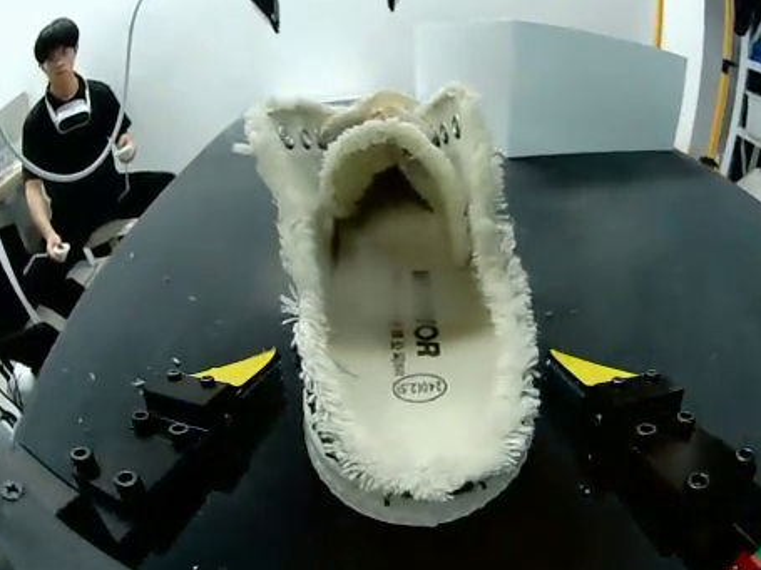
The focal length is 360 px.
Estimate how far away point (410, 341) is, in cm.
12.7
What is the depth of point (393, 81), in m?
1.440
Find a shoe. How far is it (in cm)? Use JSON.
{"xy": [408, 301], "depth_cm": 14.5}
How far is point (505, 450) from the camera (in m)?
0.067
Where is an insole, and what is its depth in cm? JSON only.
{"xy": [412, 343], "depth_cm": 12.6}
